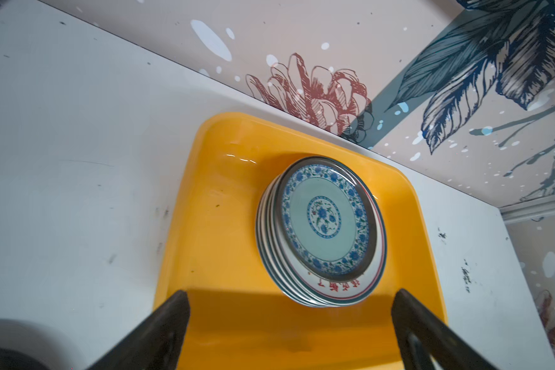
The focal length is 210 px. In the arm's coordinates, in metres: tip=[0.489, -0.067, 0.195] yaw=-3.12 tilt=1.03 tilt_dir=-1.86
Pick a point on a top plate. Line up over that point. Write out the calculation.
Top plate: pixel (325, 219)
Spot straight below the gripper: (214, 301)
Offset right in the image ≈ 0.121 m
Offset up in the image ≈ 0.089 m
Image right, in the arm's axes = (cos(yaw), sin(yaw)) = (cos(-3.12), sin(-3.12)) = (-1.000, -0.022)
Image up, in the arm's axes = (-sin(yaw), cos(yaw)) = (0.022, -1.000)
Move = offset right * image right + offset up * image up = 0.121 * (-1.000, -0.022) + 0.089 * (0.022, -1.000) = (-0.119, -0.092) m
New position = tip + move = (0.489, -0.067) + (-0.119, -0.092) = (0.370, -0.159) m
Distance to move = sqrt((-0.119)^2 + (-0.092)^2) = 0.150 m
Lined up before moving (within 0.02 m)? 0.150 >= 0.02, so no
